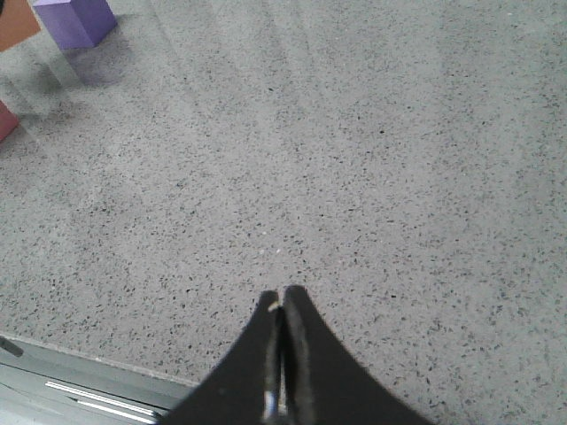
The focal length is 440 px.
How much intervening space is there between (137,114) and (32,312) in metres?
0.22

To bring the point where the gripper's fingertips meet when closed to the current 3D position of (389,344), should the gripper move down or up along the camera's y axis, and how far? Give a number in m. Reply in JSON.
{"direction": "down", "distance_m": 0.045}

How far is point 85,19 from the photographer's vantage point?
0.55 metres

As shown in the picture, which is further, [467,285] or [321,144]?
[321,144]

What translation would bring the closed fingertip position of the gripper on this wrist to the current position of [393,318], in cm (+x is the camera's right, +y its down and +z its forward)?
(6.1, 3.3, 13.0)

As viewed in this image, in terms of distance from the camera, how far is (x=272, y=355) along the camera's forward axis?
81 mm

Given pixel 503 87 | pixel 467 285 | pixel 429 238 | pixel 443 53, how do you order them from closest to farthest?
pixel 467 285, pixel 429 238, pixel 503 87, pixel 443 53

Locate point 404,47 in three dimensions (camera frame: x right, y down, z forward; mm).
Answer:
(118, -147, 418)

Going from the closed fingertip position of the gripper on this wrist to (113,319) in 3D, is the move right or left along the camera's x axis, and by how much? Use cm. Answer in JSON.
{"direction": "left", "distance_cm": 11.2}

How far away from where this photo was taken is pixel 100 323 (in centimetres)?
28.7

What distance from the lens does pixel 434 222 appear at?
0.28 m

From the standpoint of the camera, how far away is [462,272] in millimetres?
256

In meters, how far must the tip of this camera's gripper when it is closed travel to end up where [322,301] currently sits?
0.15

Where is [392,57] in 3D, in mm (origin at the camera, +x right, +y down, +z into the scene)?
(105, -136, 411)

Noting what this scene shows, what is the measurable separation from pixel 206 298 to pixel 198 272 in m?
0.02

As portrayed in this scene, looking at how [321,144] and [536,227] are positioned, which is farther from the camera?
[321,144]

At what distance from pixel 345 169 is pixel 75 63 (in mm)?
401

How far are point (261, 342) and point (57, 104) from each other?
0.49 metres

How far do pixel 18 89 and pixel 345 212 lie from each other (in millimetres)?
452

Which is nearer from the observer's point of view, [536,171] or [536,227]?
[536,227]

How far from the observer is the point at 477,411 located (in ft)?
0.68

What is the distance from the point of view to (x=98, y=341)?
27.9cm

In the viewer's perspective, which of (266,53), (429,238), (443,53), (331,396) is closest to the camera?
(331,396)

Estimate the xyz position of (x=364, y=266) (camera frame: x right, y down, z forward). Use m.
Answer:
(0.052, 0.040, 0.272)

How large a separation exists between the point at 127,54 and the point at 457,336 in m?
0.48

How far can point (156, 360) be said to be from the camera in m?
0.26

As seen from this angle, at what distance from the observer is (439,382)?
220 mm
